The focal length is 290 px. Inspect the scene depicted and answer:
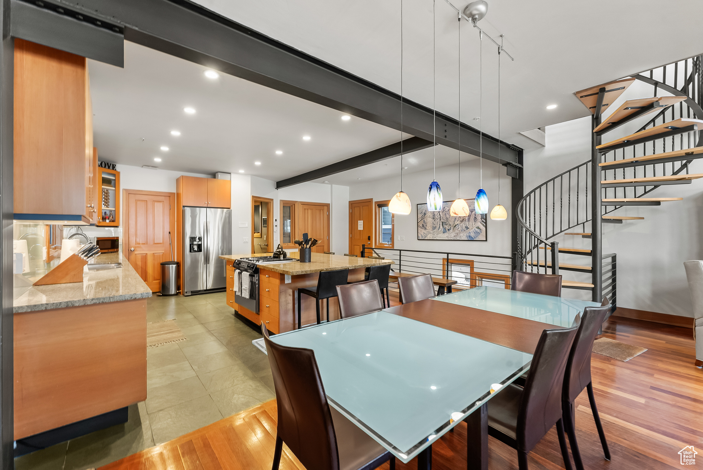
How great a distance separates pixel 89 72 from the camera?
2.38 m

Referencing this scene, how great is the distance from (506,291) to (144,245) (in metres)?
6.45

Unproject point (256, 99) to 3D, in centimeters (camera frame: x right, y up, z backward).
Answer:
(-96, 138, -292)

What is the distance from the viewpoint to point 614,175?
394 cm

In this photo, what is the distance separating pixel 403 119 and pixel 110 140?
163 inches

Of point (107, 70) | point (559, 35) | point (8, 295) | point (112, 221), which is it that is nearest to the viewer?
point (8, 295)

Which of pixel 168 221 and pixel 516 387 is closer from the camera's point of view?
pixel 516 387

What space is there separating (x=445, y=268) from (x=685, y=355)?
3.70m

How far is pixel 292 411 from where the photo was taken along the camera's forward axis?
1053 mm

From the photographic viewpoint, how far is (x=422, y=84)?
2.63m

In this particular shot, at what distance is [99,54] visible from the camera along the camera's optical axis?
160 centimetres

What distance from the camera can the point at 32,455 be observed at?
1639 millimetres

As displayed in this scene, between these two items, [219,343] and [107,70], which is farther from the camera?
[219,343]

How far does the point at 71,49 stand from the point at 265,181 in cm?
567

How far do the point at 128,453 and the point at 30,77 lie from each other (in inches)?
85.8

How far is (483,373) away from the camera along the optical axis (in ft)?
3.63

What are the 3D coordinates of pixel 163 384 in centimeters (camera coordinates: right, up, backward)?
(-156, -124, -239)

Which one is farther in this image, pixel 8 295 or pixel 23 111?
pixel 23 111

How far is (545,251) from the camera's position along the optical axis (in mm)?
3482

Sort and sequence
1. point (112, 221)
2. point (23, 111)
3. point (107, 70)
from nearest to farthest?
1. point (23, 111)
2. point (107, 70)
3. point (112, 221)

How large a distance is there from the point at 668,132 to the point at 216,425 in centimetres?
473

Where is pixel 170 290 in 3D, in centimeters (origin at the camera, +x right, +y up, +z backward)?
(-358, -109, -570)

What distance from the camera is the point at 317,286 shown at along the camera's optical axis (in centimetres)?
333
